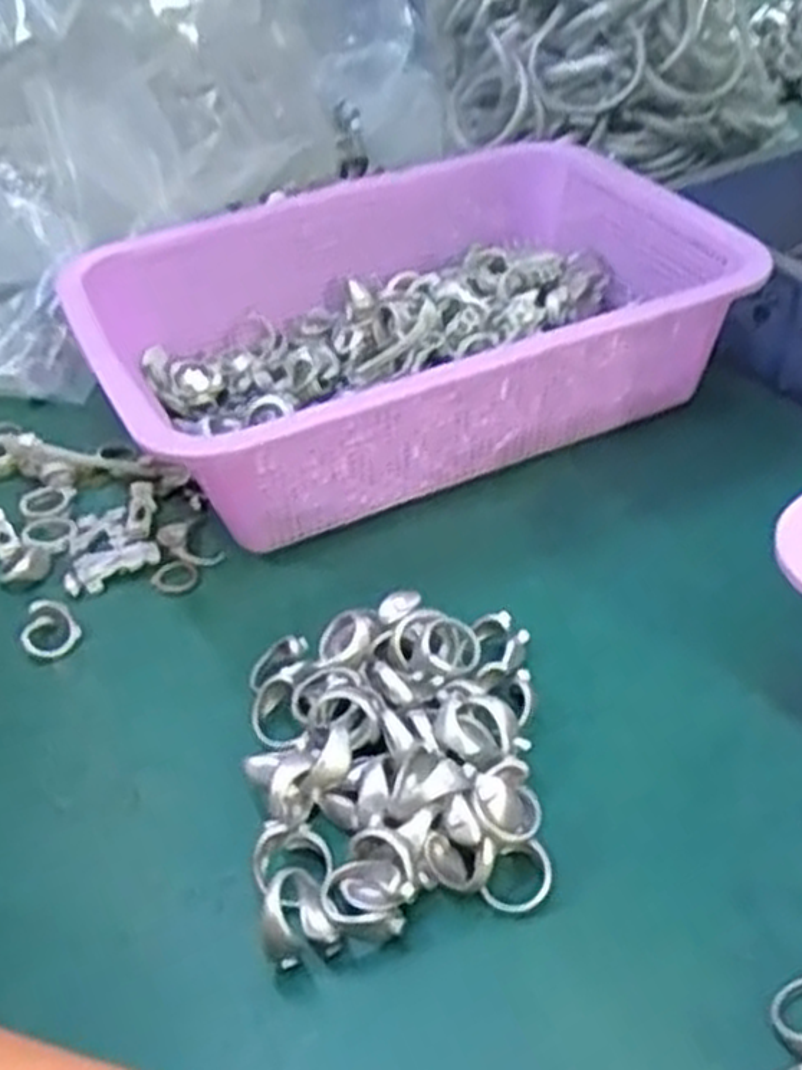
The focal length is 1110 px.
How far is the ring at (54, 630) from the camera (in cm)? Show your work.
Edge pixels: (18, 634), (83, 634)
Actual span ≈ 2.7 cm
Span in the image = 83 - 18 = 65 px
Distance = focal length · actual span / span in the image = 1110 · 2.7 / 65 = 46.1 cm
